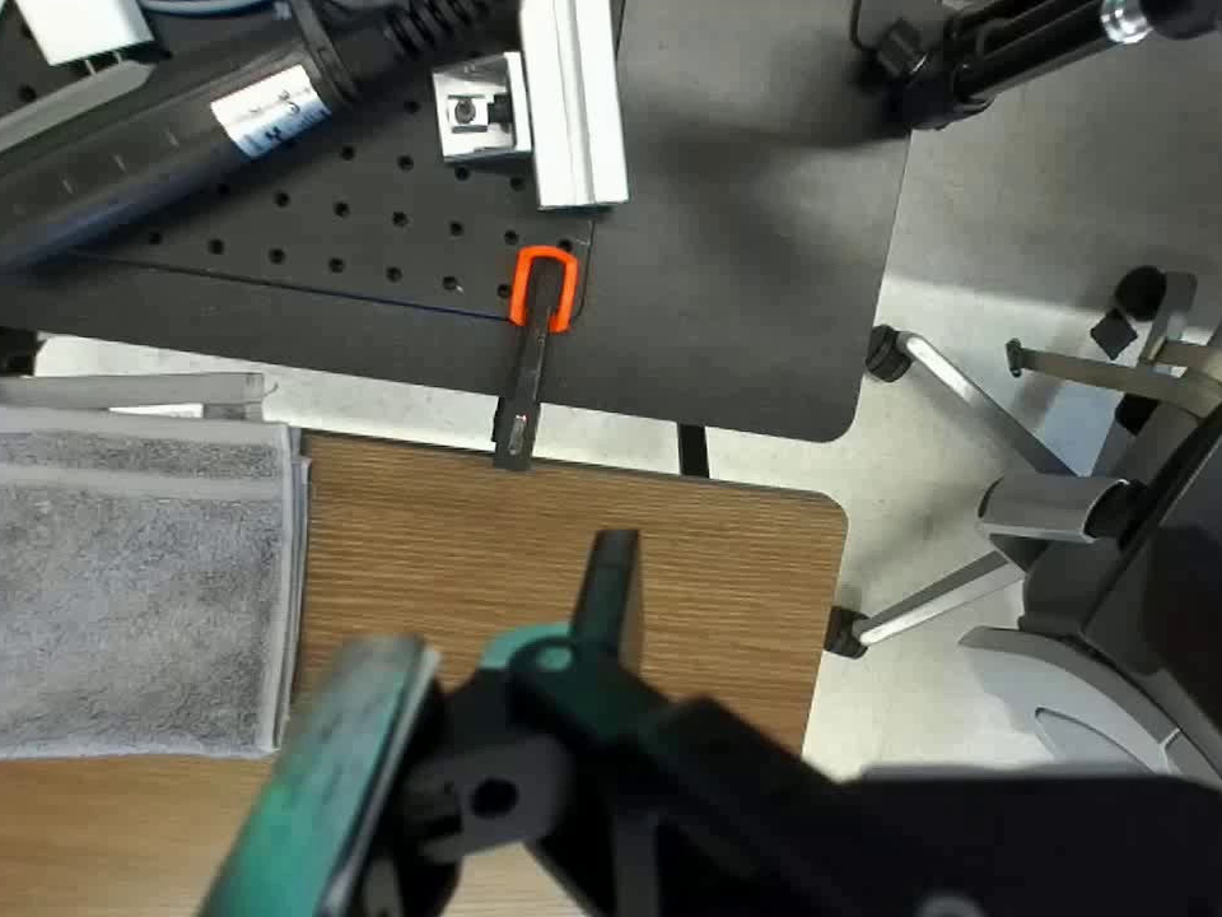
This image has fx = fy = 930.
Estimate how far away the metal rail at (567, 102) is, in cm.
40.2
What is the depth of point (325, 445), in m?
0.450
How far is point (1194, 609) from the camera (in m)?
0.145
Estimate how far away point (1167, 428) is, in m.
0.819
